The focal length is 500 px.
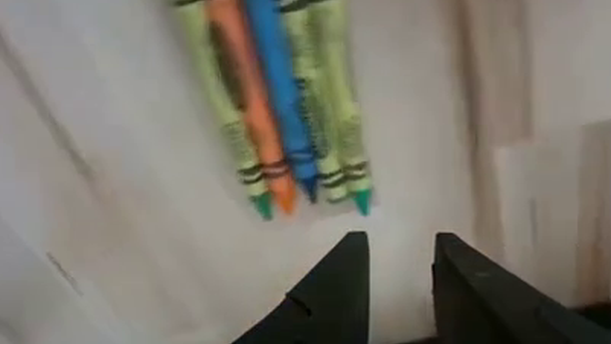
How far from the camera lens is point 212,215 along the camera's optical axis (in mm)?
192

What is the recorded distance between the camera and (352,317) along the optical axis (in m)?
0.070

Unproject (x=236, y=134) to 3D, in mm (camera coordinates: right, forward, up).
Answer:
(-22, 167, 12)

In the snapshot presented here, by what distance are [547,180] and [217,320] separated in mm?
151

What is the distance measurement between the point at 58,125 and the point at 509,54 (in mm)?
149

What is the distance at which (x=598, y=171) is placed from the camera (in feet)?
0.554

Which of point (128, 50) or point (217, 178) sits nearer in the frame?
point (128, 50)

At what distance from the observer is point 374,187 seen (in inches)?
7.07

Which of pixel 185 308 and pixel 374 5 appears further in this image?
pixel 185 308

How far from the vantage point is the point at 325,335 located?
0.063 meters

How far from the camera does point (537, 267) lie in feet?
0.642

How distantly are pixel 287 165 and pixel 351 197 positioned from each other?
2.7cm

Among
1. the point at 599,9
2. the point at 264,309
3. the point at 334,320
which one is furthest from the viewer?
the point at 264,309

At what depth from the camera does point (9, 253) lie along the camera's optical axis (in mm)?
210

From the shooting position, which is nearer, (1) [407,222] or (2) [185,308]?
(1) [407,222]

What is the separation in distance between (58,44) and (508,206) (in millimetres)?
160

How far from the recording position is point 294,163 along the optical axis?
0.170 m

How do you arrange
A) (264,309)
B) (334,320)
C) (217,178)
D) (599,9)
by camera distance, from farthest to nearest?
1. (264,309)
2. (217,178)
3. (599,9)
4. (334,320)

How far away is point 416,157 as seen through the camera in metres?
0.172

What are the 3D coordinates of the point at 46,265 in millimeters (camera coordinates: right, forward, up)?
(-104, 212, -38)

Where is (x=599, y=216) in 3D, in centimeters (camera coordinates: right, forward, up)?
(11.4, 17.9, -1.7)

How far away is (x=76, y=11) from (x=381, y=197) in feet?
0.373
